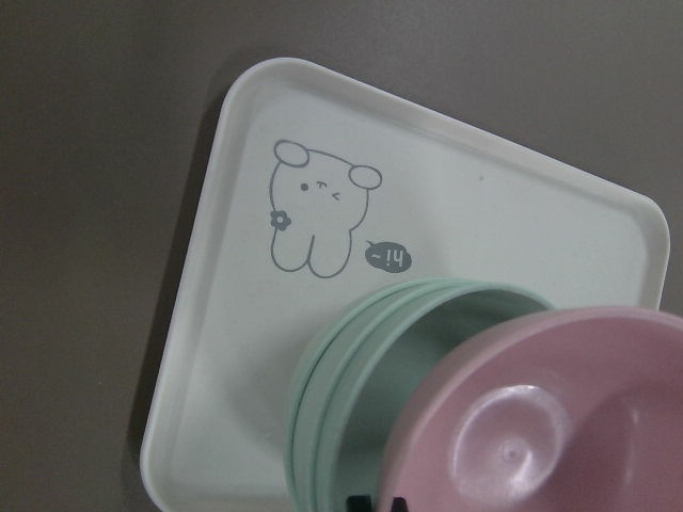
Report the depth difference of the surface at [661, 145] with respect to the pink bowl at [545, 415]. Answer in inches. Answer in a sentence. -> The depth gap between the pink bowl at [545, 415] and the farther surface at [661, 145] is 5.2 inches.
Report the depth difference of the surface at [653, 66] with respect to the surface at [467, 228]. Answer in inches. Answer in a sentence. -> The depth gap between the surface at [467, 228] and the farther surface at [653, 66] is 2.1 inches.
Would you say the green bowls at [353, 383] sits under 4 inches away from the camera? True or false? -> false
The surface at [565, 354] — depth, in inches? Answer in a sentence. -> The camera sees the surface at [565, 354] at a depth of 7.8 inches.
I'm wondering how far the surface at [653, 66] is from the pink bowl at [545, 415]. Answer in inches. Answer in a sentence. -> From the pink bowl at [545, 415] to the surface at [653, 66] it is 10.6 inches.
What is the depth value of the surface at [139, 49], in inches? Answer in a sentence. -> Relative to the camera, the surface at [139, 49] sits at a depth of 8.6 inches.
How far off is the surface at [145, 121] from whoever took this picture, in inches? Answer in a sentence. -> The image puts the surface at [145, 121] at a depth of 8.7 inches.
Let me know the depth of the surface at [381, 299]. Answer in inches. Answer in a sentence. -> The surface at [381, 299] lies at roughly 8.0 inches from the camera.
